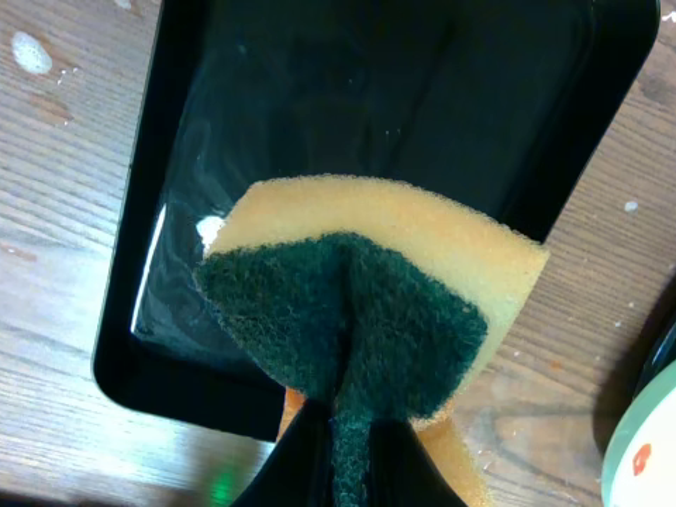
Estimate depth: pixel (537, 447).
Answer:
around 32.4 cm
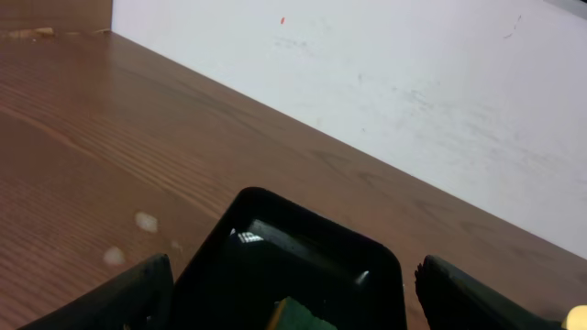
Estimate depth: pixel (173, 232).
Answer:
around 29.2 cm
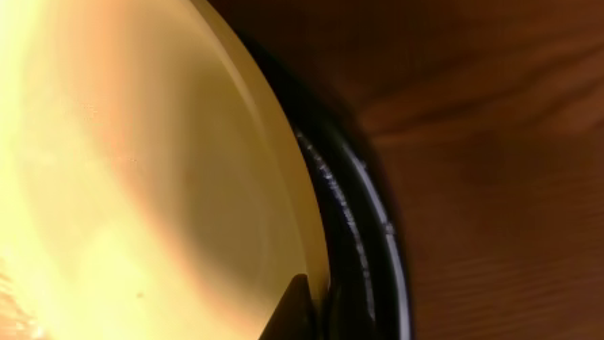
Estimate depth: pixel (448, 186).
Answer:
around 24.2 cm
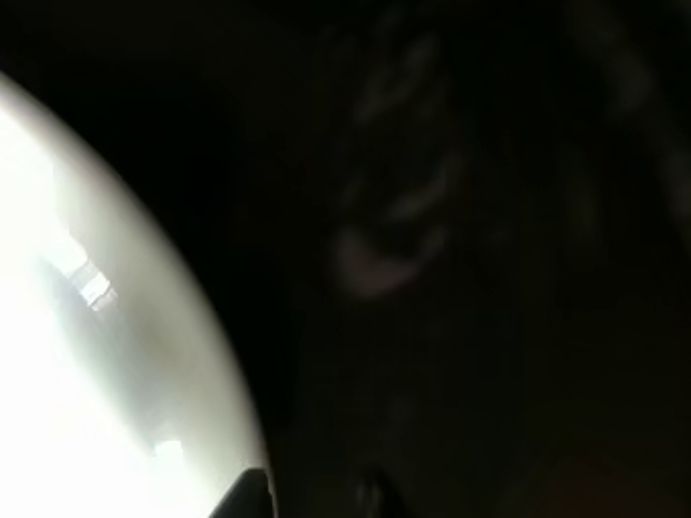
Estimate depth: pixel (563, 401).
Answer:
around 14.6 cm
